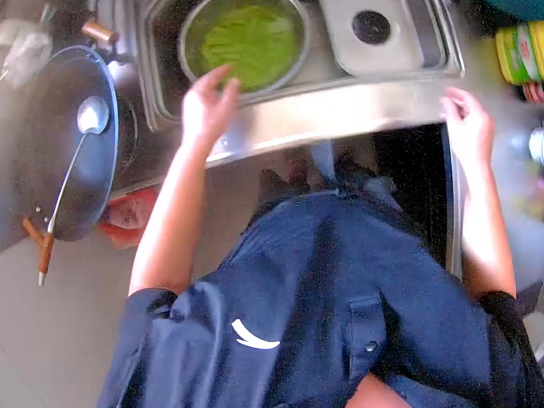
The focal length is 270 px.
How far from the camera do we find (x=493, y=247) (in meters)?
0.299

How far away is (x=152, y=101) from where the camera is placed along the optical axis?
549mm

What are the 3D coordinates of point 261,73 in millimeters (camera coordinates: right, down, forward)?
(-34, -356, 676)

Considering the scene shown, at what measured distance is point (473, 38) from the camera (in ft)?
1.368

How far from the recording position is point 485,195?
0.314 m

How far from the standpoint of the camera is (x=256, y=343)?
176mm

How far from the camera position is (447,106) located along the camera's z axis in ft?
1.122

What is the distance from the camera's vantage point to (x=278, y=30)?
0.642 m

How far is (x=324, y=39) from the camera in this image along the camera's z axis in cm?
58.2

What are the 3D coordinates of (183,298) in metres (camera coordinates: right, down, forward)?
(-0.083, 0.086, 0.227)

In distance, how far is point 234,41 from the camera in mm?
665
